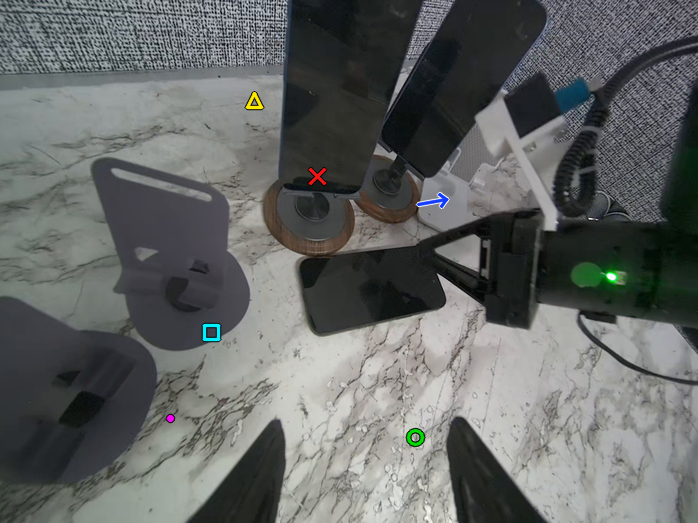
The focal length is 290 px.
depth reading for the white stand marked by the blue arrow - 37.8 centimetres
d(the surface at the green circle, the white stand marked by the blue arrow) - 26.4 centimetres
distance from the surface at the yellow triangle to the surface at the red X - 18.3 centimetres
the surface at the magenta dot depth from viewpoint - 20.3 centimetres
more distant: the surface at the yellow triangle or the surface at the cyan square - the surface at the yellow triangle
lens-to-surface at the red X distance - 24.3 centimetres
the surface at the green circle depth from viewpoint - 24.3 centimetres
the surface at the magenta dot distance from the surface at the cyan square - 5.8 centimetres
